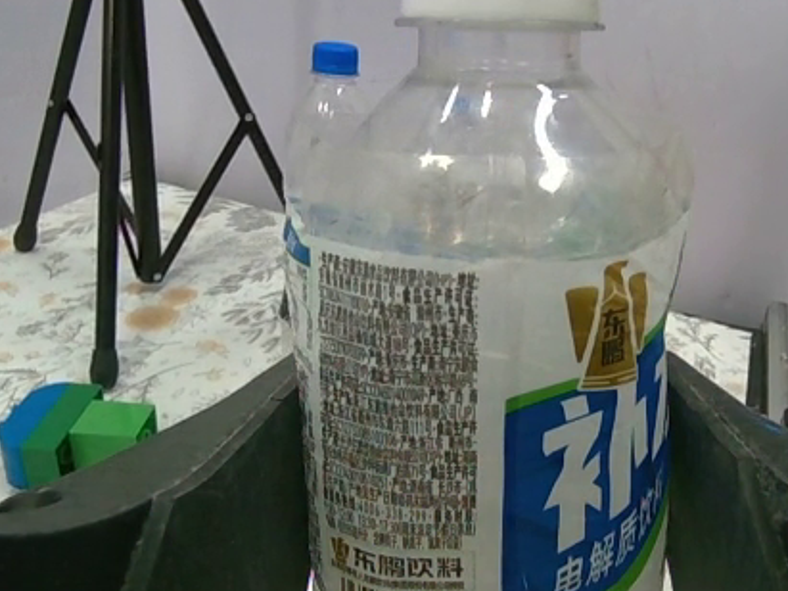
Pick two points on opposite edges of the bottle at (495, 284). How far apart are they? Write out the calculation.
Real size ~ 5.1 cm
Endpoints: (308, 282), (672, 287)
Apparent size = sqrt((672 - 308)**2 + (287 - 282)**2) = 364 px
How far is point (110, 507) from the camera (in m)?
0.072
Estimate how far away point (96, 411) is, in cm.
44.9
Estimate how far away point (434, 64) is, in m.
0.105
